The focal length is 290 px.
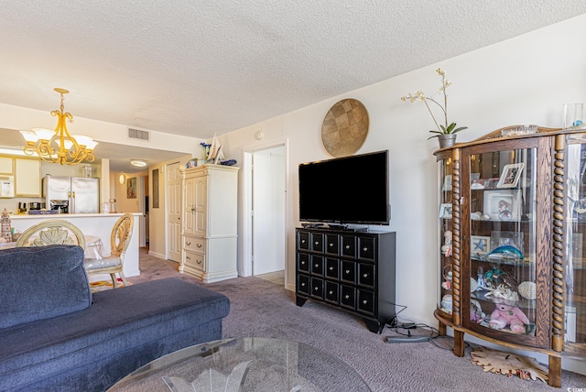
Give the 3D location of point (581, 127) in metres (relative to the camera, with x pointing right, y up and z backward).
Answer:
(1.77, 0.42, -1.76)

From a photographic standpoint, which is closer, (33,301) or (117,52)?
(33,301)

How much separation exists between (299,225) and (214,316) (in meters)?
1.98

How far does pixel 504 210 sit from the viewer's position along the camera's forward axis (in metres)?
2.09

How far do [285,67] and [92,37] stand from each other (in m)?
1.53

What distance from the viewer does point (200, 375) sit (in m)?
1.43

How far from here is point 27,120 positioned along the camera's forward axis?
378 centimetres

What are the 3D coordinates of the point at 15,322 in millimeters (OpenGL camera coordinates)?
(-1532, -699, -1586)

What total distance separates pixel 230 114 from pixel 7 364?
3.42 metres

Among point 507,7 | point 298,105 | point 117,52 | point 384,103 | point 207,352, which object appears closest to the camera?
point 207,352

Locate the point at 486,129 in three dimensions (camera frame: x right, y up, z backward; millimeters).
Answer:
(1593, 546, -2367)

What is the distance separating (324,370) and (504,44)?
2703mm

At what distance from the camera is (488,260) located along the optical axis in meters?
2.13

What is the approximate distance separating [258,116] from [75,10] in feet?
8.17

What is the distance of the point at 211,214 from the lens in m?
4.53

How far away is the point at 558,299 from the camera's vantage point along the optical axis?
1.80 metres

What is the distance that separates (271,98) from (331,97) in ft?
2.39

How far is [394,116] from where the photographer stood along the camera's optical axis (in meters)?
2.93

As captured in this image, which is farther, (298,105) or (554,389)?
(298,105)

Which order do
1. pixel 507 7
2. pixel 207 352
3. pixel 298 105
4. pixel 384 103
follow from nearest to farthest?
pixel 207 352 → pixel 507 7 → pixel 384 103 → pixel 298 105

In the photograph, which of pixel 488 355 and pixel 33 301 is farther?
pixel 488 355

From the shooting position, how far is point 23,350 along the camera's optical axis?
1.31m

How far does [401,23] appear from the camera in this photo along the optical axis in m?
2.04
